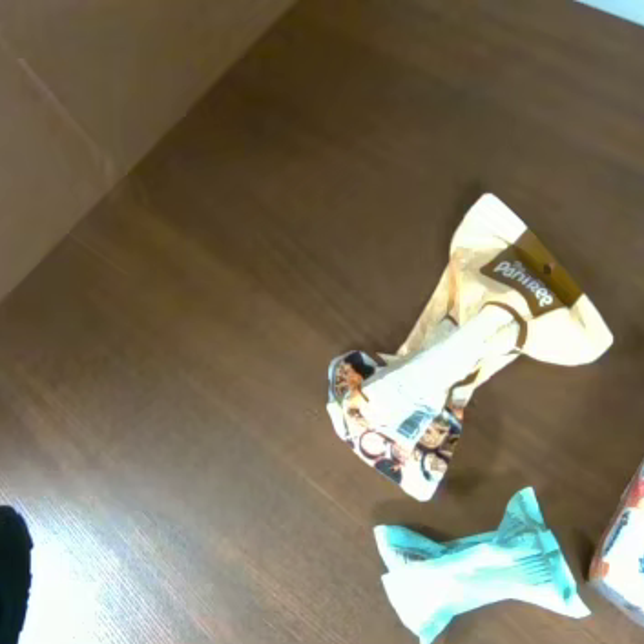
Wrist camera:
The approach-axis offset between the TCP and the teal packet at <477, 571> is 19.2 cm.
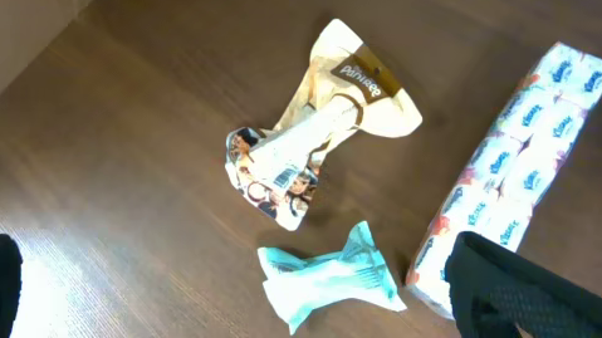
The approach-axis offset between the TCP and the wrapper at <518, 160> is 23.1 cm.
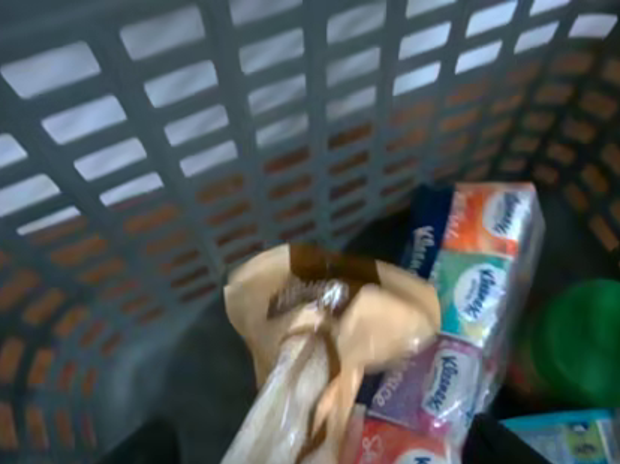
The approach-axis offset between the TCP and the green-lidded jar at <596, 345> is 13.7 cm.
